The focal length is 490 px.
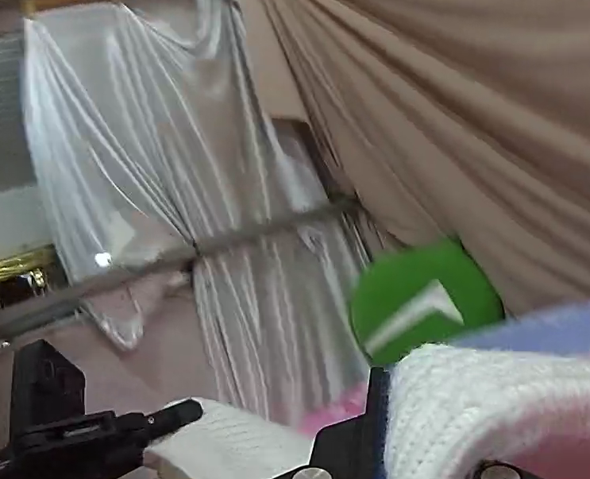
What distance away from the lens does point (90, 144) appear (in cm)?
99.0

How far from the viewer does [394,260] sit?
3.706ft

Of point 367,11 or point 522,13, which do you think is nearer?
point 522,13

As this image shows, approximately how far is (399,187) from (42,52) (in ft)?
2.964

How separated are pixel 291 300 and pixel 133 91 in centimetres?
60.3

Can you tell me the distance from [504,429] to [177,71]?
1.174 meters

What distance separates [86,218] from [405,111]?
68.7 cm

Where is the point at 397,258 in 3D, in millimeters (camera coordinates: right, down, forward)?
(236, 44, 1126)

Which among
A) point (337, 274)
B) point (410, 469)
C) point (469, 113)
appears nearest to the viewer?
point (410, 469)

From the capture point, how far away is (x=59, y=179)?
0.949 meters

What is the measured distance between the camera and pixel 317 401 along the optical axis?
1.075 meters

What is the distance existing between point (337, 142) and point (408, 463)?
1131mm

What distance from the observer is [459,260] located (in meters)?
1.038

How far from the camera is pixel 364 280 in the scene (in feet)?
3.832

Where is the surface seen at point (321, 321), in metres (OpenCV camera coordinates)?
(0.059, 0.190, 1.146)

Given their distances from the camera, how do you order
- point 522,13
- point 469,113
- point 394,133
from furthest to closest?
point 394,133
point 469,113
point 522,13

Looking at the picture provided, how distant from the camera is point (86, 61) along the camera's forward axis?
1023 millimetres

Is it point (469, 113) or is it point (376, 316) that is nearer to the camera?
point (469, 113)

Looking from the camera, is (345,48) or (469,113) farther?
(345,48)

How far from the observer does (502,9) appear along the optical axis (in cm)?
67.3

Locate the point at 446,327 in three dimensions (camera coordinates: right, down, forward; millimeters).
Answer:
(323, 191, 1017)

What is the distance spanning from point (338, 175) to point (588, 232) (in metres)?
0.630

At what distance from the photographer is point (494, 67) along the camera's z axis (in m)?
0.747
